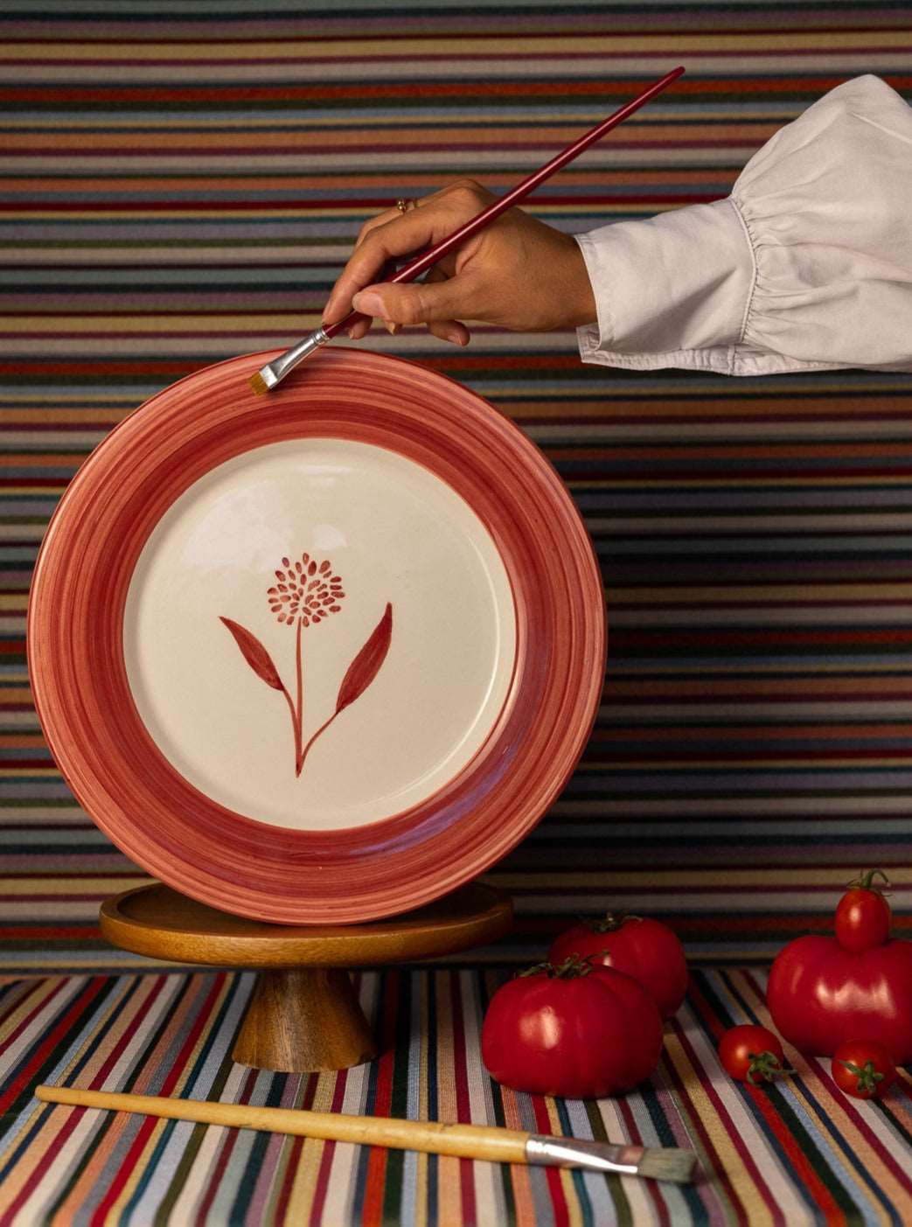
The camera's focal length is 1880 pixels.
Okay, and how long is the red paintbrush at column 456, row 237 in metres?
0.252
how long is the wooden cake stand at column 300, row 964
Use metres.
0.193
What's the overall length of the wooden handle paintbrush at column 398, row 1135 in metres?
0.294
Let's figure out how wide the ceramic plate at column 318, row 638 is. Use metres.
0.277
From where this photo was taken, how far away is the ceramic plate at column 318, row 638 in metres?
0.910
